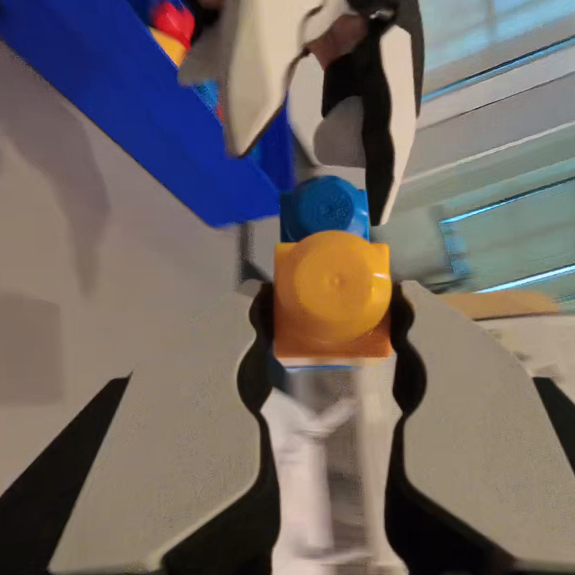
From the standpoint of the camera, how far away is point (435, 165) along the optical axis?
335.4 centimetres

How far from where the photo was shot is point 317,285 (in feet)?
0.36

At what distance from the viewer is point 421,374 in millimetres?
92

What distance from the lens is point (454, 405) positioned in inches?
3.30

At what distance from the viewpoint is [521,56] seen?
3176 mm

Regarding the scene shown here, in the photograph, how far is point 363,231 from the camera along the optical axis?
0.539 ft

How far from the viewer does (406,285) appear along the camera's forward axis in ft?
0.40
